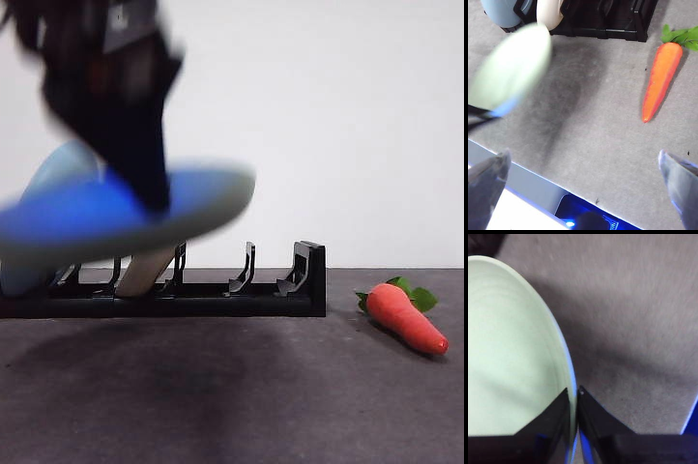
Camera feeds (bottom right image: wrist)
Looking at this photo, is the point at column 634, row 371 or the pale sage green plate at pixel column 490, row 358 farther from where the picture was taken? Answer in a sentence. Comparing the point at column 634, row 371 with the pale sage green plate at pixel column 490, row 358, the object at greater depth is the point at column 634, row 371.
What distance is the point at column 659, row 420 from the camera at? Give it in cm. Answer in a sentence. In this image, the depth of the point at column 659, row 420 is roughly 22.7 centimetres.
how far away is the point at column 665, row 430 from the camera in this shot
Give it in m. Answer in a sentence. The point at column 665, row 430 sits 0.224 metres from the camera.
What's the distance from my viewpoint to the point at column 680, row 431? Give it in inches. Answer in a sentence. The camera sees the point at column 680, row 431 at a depth of 8.7 inches.
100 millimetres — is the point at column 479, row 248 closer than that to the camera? No.
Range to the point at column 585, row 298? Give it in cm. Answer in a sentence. Looking through the camera, the point at column 585, row 298 is about 27.2 centimetres away.
